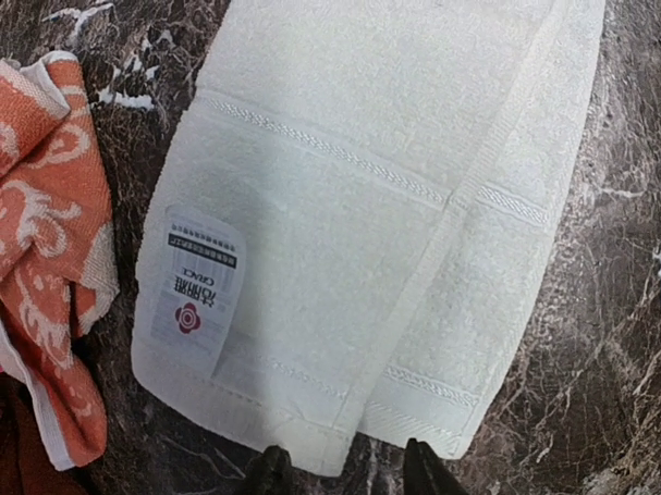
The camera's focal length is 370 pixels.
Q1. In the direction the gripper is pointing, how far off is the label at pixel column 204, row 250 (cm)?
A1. Estimated 4.5 centimeters.

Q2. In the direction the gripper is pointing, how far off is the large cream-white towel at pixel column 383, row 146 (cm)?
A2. Estimated 5.9 centimeters.

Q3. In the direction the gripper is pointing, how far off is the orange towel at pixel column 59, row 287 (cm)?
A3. Estimated 5.3 centimeters.

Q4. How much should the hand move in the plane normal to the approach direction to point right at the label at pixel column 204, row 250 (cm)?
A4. Move 4.7 centimeters left and 4.3 centimeters up.

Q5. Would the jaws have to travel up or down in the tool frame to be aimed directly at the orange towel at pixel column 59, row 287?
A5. It's up in the gripper's frame.

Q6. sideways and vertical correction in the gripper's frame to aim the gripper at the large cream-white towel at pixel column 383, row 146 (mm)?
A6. Shift 12 millimeters right and 74 millimeters up.

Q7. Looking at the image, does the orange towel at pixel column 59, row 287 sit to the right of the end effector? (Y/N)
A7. N

